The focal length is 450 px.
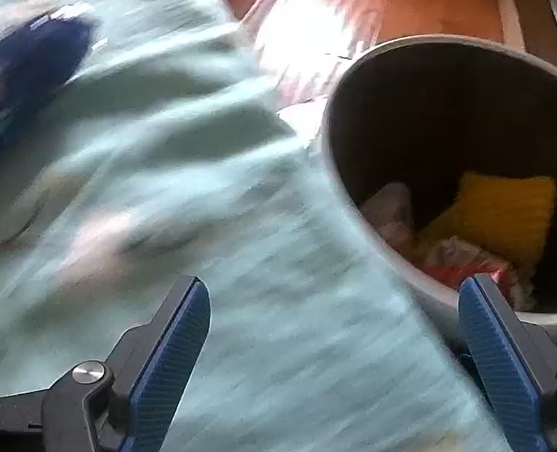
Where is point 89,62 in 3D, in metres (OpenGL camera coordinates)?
(-0.102, 0.082, -0.213)

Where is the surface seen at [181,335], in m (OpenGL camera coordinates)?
(-0.022, -0.025, -0.099)

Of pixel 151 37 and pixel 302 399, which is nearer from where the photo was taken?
pixel 302 399

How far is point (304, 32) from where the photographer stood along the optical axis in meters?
1.055

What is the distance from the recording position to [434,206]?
0.340 metres

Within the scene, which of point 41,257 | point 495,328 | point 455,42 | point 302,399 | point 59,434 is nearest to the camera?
point 59,434

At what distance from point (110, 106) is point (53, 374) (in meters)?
0.123

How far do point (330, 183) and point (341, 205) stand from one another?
0.040 ft

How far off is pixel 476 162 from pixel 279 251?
0.223 m

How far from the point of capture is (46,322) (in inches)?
5.62

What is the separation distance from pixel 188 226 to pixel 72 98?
0.317ft

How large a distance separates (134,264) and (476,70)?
248 millimetres

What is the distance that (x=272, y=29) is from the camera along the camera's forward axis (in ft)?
3.462

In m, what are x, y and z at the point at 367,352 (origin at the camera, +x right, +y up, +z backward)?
(0.028, -0.041, -0.140)

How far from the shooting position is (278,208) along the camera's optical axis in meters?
0.169

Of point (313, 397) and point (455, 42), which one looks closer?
point (313, 397)

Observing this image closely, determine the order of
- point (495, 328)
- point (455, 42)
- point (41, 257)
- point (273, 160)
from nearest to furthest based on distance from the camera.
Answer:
point (495, 328) < point (41, 257) < point (273, 160) < point (455, 42)

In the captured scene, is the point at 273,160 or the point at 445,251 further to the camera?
the point at 445,251

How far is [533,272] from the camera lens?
0.954ft

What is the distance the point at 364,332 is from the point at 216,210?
6.9cm

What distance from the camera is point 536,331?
0.272 feet

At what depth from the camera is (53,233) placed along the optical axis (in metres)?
0.160

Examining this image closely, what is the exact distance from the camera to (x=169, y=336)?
0.303 feet
